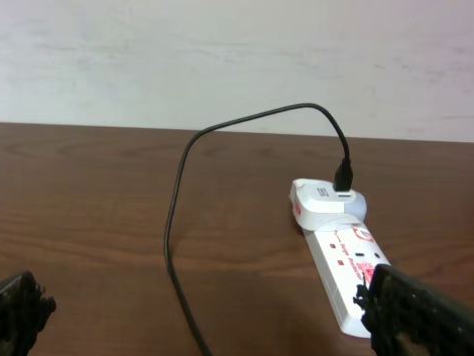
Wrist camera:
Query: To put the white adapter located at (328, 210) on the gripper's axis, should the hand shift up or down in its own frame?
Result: down
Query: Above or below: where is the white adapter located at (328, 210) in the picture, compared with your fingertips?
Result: above
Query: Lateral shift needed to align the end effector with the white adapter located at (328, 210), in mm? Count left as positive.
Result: -131
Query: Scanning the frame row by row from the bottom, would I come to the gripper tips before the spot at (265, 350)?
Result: no
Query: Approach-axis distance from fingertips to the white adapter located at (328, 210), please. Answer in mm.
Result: 215
